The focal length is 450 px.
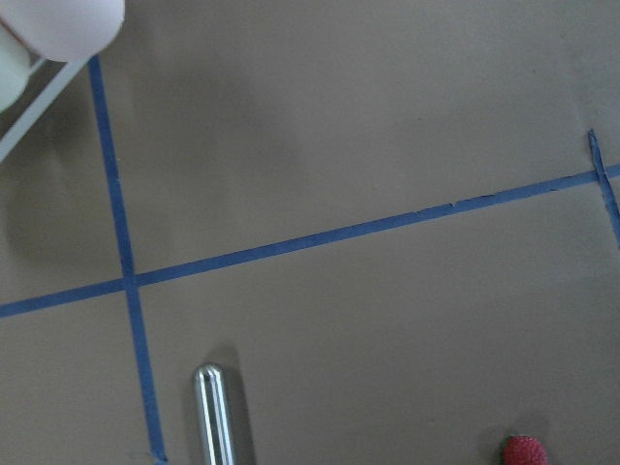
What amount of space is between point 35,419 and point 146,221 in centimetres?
17.0

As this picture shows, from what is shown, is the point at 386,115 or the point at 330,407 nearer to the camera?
the point at 330,407

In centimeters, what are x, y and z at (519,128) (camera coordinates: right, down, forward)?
(18.1, -9.2, 38.9)

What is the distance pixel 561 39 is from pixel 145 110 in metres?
0.37

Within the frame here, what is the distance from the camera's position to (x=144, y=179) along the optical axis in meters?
0.37

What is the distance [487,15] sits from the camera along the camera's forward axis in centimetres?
40.3

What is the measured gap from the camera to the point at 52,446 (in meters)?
0.34

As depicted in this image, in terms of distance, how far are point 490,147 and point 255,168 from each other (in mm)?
201

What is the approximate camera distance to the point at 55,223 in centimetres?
35.9

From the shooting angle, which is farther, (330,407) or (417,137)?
(417,137)

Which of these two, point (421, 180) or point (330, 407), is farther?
point (421, 180)

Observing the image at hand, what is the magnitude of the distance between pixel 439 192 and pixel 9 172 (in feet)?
1.16

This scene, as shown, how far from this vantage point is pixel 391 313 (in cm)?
36.1

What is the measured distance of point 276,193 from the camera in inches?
14.61

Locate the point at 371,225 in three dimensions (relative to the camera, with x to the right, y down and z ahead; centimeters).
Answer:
(5.0, -0.8, 37.1)

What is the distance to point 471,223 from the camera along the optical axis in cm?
37.5

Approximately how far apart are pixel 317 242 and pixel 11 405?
0.866 ft

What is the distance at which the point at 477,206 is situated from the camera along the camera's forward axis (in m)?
0.38

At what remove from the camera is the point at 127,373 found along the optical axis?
34.6 cm

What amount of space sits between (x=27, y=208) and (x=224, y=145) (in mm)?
164

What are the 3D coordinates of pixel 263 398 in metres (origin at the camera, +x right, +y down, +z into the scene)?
(-0.036, 0.126, 0.347)
